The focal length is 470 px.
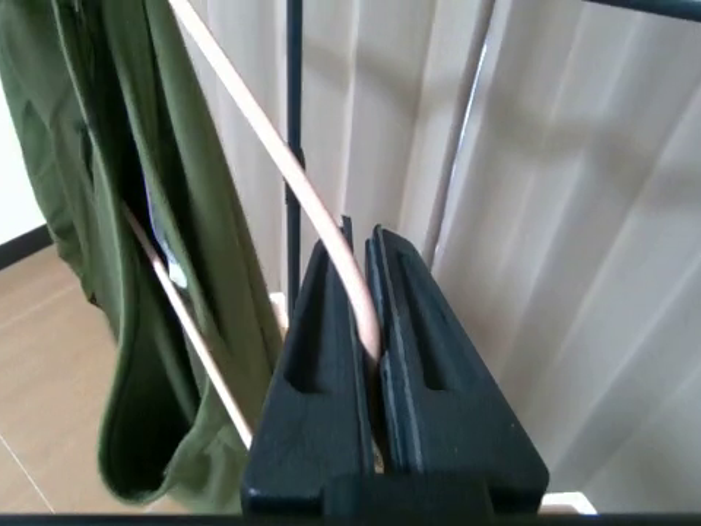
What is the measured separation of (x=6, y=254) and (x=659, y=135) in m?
1.806

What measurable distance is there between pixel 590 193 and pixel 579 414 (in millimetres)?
470

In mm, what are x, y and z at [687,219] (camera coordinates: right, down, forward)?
(397, -51, 573)

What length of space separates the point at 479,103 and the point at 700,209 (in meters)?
0.282

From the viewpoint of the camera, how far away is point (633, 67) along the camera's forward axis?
502 mm

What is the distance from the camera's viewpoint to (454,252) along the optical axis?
0.797m

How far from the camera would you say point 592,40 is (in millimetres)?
502

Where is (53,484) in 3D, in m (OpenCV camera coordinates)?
(-0.739, 0.550, 1.125)

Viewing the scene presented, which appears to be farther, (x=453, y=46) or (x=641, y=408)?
(x=641, y=408)

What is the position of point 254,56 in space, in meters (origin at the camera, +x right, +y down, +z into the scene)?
(-0.155, -0.333, 0.752)

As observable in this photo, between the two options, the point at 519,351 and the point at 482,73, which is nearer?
the point at 482,73

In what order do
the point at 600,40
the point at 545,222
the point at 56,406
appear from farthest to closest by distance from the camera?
the point at 56,406, the point at 545,222, the point at 600,40

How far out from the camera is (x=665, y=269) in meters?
0.627

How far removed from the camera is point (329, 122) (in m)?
0.750

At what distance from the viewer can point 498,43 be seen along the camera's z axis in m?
0.549

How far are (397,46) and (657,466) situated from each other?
2.762ft

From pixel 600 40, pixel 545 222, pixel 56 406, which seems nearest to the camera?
pixel 600 40

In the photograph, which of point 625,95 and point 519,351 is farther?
point 519,351

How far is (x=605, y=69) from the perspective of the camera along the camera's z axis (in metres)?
0.514

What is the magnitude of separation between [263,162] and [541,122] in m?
0.534

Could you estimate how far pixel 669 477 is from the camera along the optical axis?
2.818 ft

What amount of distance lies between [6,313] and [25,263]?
0.208 m

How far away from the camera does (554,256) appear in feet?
2.305
